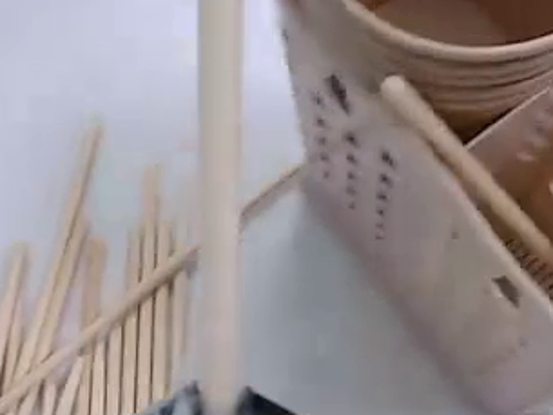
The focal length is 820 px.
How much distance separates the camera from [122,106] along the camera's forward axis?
34.7 centimetres

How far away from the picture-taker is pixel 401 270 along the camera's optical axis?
0.284m

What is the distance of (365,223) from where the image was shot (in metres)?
0.287

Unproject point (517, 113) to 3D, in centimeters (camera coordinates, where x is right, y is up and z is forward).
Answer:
(6.4, 2.5, 22.4)

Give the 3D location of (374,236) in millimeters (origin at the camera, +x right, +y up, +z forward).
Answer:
(34, -10, 288)

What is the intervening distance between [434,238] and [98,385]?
161 millimetres

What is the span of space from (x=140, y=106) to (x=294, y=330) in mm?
114

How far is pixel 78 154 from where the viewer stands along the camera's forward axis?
1.129 ft

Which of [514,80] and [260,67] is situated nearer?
[514,80]

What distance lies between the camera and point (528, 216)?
0.323m

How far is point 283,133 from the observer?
0.340 meters

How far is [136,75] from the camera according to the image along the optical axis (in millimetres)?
349

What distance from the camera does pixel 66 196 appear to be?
34.1 cm

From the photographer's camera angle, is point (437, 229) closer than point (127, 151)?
Yes

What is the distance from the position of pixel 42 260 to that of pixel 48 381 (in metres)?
0.050

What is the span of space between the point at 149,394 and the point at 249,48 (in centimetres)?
15.0
